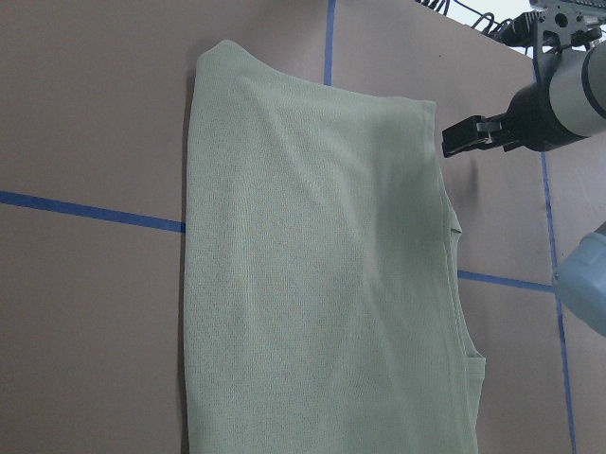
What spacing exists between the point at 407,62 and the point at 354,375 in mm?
422

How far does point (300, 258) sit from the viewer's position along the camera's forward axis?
18.16 inches

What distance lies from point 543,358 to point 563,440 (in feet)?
0.35

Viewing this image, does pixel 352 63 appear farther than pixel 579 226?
No

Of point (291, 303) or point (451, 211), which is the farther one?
point (451, 211)

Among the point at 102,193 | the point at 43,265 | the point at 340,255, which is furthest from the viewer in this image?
the point at 340,255

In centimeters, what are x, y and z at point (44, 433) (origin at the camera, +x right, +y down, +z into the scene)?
(-19.6, 15.5, 33.1)

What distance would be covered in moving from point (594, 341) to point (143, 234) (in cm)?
65.0

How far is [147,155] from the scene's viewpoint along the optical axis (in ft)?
1.36

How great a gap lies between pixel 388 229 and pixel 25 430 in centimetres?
39.7

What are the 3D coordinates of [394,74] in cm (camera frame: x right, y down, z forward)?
(12.2, -20.9, 59.2)

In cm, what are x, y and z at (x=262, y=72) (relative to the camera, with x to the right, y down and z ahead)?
(-4.6, -17.7, 49.4)

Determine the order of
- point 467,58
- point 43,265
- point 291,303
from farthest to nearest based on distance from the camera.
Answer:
1. point 467,58
2. point 291,303
3. point 43,265

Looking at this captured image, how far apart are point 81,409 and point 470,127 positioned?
0.45 m

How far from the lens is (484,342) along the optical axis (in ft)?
1.81

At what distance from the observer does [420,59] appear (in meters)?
0.62

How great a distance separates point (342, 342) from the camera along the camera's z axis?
458mm

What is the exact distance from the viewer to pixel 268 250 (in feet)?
1.46

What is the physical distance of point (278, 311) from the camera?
0.44 meters

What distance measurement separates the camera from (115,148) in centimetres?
40.3

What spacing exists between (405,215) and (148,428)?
1.185 feet

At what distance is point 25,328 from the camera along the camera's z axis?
13.41 inches
